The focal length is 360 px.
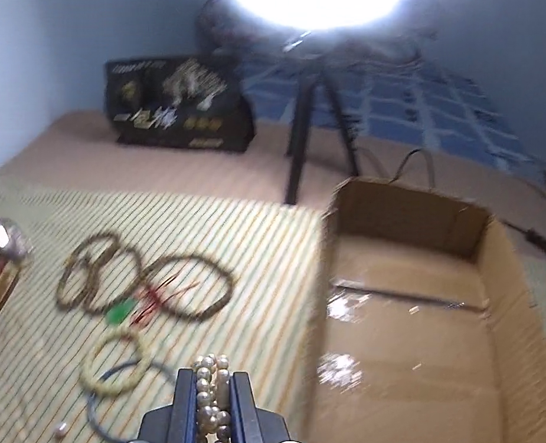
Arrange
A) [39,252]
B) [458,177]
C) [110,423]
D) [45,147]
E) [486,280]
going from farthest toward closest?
[45,147] → [458,177] → [39,252] → [486,280] → [110,423]

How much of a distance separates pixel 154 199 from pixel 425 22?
39.87 inches

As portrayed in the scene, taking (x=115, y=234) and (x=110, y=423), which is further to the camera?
(x=115, y=234)

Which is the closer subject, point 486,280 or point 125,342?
point 125,342

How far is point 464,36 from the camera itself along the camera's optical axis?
1290 millimetres

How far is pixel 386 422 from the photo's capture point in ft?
0.70

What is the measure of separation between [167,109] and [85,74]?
15.43 inches

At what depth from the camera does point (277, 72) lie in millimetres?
1016

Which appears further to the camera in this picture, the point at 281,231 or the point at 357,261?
the point at 281,231

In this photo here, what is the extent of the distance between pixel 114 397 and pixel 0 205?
1.283 ft

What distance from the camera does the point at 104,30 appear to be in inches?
29.71

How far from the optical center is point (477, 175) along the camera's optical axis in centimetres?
53.4

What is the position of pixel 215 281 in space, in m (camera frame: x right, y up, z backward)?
(-0.052, -0.055, -0.323)

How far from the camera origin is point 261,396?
23.3 cm

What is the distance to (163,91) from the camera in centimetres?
51.8

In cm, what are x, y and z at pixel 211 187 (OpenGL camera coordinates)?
(-7.7, 4.5, -46.2)

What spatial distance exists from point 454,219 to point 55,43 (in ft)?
2.62

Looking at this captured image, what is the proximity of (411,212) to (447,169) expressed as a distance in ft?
0.80

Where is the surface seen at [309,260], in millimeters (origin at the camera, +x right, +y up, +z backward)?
(36, -36, -349)

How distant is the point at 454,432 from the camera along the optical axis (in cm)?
20.3

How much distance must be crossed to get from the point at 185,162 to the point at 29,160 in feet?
1.04

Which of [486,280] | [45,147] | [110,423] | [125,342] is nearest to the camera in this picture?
[110,423]

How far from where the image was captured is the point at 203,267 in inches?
13.28
